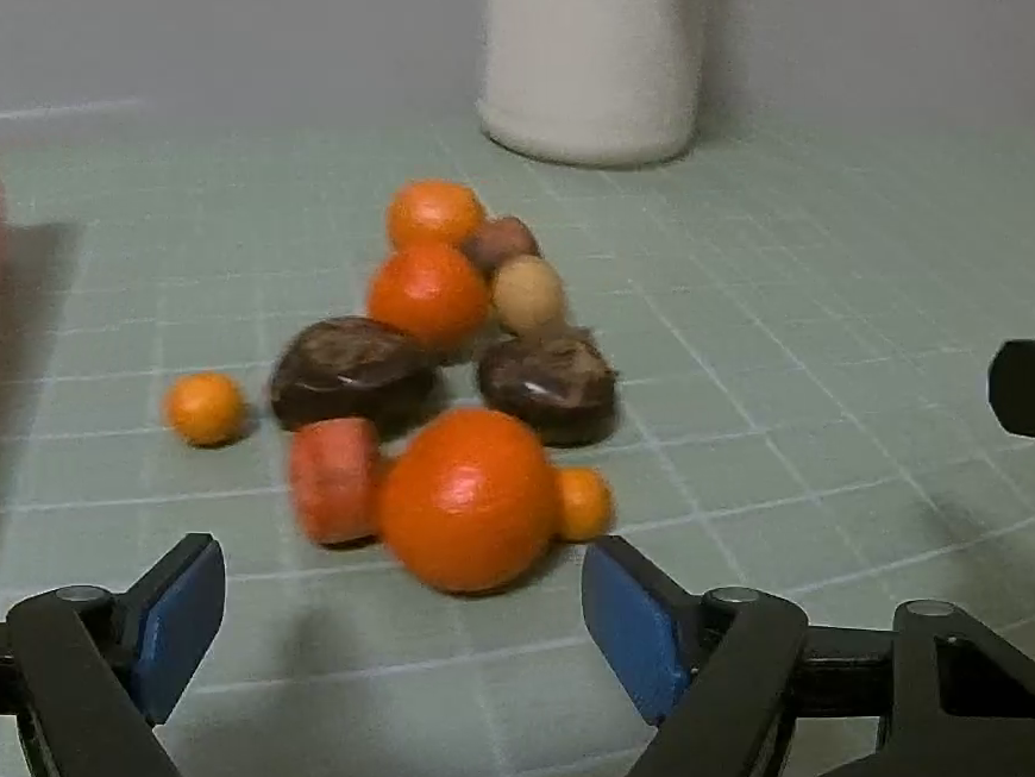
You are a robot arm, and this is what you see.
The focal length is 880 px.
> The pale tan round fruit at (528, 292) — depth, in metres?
Depth: 0.297 metres.
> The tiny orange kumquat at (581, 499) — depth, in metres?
Depth: 0.211 metres.
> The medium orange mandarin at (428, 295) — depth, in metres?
Depth: 0.274 metres.
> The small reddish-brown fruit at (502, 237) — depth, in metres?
Depth: 0.316 metres.
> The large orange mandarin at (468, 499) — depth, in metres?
Depth: 0.186 metres.
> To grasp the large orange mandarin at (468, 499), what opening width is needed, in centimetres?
I'd put it at 4.1 centimetres.
